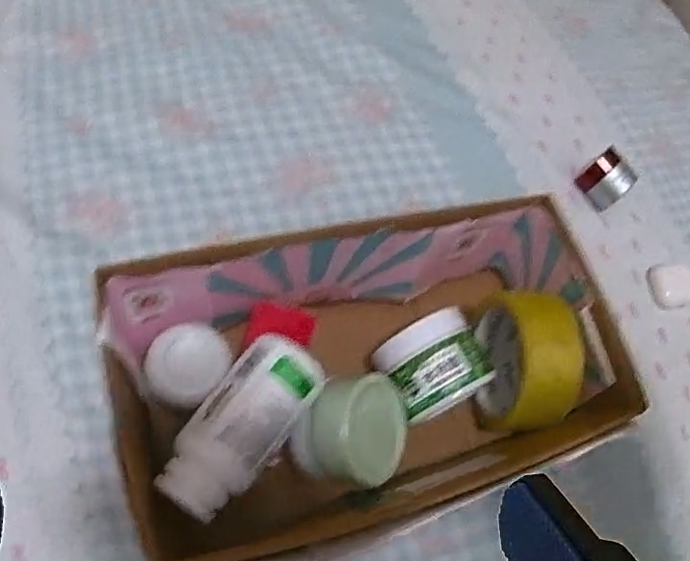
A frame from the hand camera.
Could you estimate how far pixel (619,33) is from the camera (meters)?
0.701
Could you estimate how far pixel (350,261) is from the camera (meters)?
0.391
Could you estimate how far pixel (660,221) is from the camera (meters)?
0.562
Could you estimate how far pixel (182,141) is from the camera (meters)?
0.483
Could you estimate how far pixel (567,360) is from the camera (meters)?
0.358
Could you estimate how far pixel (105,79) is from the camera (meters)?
0.500
